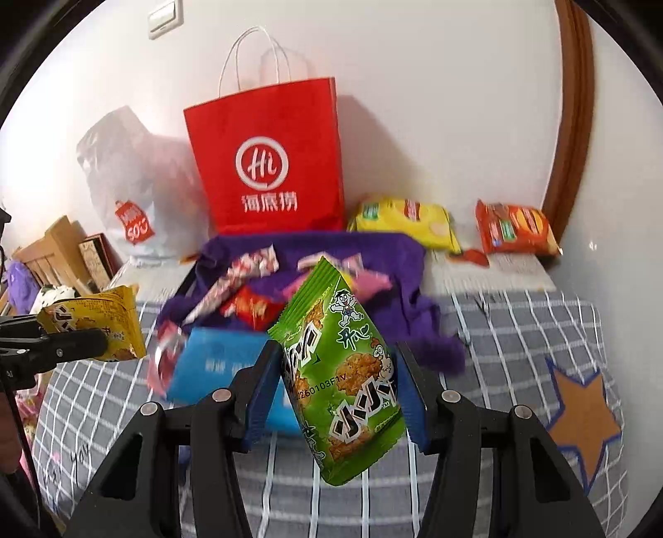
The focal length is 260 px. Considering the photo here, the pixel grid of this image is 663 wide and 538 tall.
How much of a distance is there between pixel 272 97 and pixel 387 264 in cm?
28.6

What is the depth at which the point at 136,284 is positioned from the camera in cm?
38.9

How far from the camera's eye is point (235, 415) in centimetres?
6.8

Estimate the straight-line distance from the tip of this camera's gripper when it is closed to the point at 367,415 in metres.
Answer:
0.043

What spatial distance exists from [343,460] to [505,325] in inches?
11.43

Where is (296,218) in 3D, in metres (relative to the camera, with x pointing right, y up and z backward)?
(-0.064, 0.101, -0.392)

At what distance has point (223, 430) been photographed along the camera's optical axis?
60mm

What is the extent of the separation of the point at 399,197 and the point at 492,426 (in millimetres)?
463

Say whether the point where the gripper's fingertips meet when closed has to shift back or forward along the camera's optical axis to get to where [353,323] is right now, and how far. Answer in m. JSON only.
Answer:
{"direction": "back", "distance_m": 0.034}

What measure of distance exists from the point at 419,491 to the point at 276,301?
27.0 centimetres

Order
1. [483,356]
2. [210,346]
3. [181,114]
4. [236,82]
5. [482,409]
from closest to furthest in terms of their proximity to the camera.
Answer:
1. [482,409]
2. [210,346]
3. [483,356]
4. [236,82]
5. [181,114]

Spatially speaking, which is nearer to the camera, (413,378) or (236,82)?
(413,378)

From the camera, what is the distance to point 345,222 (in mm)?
411

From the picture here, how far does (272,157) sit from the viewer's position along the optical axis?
0.326 m

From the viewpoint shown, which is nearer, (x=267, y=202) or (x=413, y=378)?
(x=413, y=378)

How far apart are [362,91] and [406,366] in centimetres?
42.9

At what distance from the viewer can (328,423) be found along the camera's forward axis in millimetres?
88

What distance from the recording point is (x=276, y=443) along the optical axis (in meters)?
0.201

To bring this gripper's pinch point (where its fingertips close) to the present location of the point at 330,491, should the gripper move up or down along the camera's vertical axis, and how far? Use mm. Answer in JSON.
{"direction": "down", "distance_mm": 144}

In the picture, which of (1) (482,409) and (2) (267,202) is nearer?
(1) (482,409)

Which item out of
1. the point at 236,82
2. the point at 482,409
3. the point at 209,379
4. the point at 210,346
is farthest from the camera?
the point at 236,82

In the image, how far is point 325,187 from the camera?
35.2 centimetres

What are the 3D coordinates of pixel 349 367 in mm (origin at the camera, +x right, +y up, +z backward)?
(5, -33, -94)

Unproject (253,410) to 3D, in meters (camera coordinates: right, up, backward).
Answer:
(-0.027, -0.042, -0.072)

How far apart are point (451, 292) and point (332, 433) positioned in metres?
0.290

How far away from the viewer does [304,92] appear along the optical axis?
0.835 feet

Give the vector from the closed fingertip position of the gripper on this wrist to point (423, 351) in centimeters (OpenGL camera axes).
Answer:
(8.6, -3.4, -11.0)
